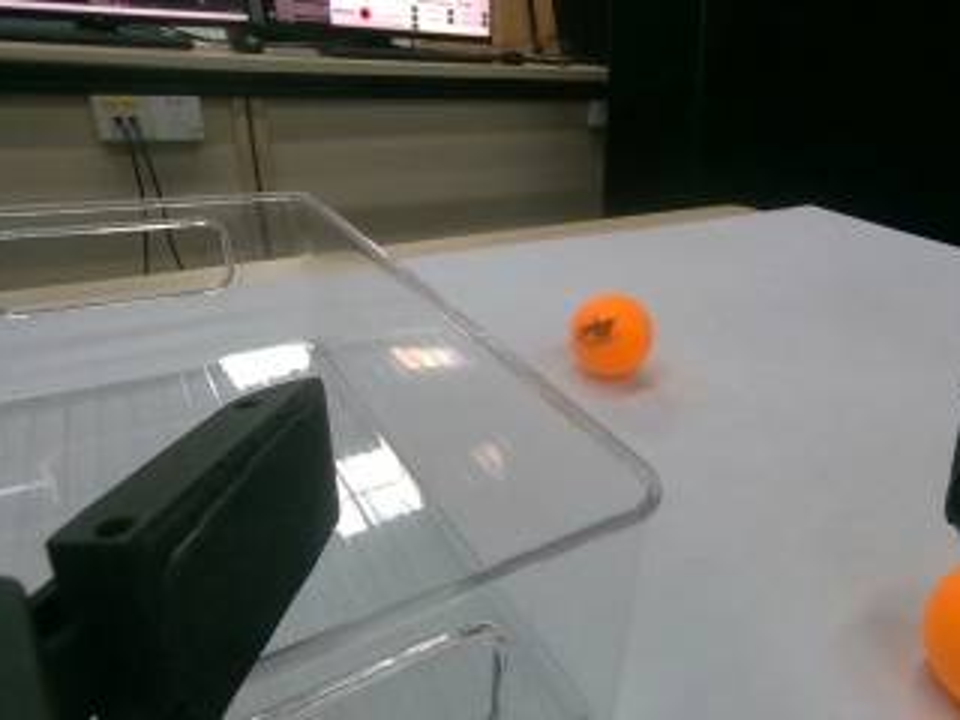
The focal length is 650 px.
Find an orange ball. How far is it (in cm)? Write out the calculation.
Position in the image: (613, 337)
Edges: (583, 307), (640, 364)
Size in the image = sqrt((640 - 583)^2 + (364 - 307)^2) = 81 px
True size ≈ 3.8 cm
Distance from the camera = focal length * true size / size in the image = 650 * 3.8 / 81 = 30.5 cm
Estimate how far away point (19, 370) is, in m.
0.27
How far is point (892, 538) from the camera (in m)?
0.23
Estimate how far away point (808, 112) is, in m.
1.16
